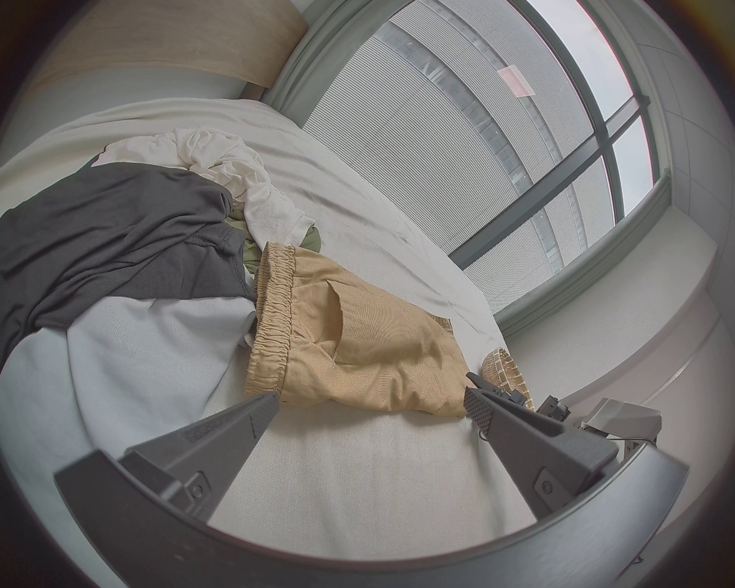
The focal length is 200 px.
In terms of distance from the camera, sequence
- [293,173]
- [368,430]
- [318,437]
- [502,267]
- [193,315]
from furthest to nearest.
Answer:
1. [502,267]
2. [293,173]
3. [368,430]
4. [318,437]
5. [193,315]

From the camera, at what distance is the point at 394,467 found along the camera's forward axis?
192mm

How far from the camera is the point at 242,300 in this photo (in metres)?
0.159

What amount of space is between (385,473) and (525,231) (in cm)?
159.5

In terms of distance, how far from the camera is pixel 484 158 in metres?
0.950

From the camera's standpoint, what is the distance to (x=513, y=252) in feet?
4.085

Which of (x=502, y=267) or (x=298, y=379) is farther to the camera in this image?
(x=502, y=267)

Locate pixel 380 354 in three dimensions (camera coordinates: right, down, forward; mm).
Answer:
(17, 71, 230)

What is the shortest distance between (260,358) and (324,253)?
0.230 metres

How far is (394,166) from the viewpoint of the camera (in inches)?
40.24

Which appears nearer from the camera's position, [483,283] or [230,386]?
[230,386]

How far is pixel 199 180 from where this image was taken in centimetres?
16.2

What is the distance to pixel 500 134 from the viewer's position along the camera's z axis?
2.741 ft

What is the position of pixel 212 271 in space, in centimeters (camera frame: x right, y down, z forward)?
(-13.7, -2.0, 14.9)

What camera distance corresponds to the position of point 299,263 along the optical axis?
0.221m

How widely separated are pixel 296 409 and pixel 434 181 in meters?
1.298

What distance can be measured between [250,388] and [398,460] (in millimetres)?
199

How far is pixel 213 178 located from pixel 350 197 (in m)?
0.456

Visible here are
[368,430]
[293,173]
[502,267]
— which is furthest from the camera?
[502,267]

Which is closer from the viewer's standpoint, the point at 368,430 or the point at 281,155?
the point at 368,430

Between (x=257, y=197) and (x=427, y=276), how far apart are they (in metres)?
0.545

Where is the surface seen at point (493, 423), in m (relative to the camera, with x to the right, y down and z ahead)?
(0.052, 0.053, 0.064)

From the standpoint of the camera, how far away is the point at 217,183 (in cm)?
18.4
